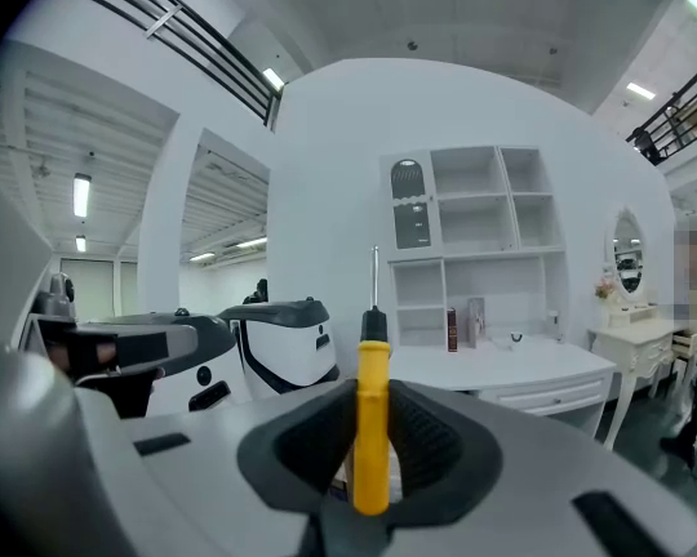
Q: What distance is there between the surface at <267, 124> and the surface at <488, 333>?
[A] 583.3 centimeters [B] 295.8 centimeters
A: [B] 295.8 centimeters
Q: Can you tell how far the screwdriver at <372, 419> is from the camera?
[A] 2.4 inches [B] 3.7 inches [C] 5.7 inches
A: [B] 3.7 inches
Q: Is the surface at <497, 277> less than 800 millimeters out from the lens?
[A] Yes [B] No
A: [B] No
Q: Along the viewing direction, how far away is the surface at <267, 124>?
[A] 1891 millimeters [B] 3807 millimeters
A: [A] 1891 millimeters
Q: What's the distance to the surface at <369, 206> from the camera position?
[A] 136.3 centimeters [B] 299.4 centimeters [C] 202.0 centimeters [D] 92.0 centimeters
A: [A] 136.3 centimeters
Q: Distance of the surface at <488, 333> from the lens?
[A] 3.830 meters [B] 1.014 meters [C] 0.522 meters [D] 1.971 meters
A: [B] 1.014 meters
